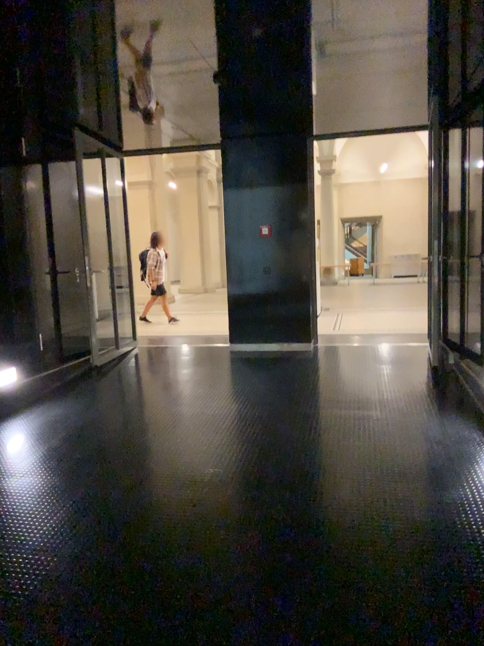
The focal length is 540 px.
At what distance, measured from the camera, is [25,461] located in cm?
367

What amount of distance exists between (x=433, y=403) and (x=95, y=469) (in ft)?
8.66

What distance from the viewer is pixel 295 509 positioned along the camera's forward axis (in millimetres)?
2875

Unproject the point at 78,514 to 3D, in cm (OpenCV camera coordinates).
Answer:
(-90, 106, 293)

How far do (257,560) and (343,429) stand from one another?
1641mm

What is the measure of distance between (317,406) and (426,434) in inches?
37.6

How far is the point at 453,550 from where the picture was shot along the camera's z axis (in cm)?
246

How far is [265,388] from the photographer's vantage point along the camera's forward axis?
16.2ft

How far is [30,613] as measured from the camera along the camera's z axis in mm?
2199

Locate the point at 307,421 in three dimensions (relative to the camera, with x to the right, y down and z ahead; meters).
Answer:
(0.50, 0.77, 4.11)

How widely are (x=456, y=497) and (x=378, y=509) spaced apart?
17.9 inches

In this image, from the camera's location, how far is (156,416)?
4426mm

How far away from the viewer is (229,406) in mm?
4551

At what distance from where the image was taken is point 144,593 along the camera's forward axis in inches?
90.0

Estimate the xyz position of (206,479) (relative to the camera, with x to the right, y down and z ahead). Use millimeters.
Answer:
(-221, 965, 3271)

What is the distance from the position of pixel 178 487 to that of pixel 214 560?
0.76 meters

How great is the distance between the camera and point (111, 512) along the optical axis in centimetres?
295
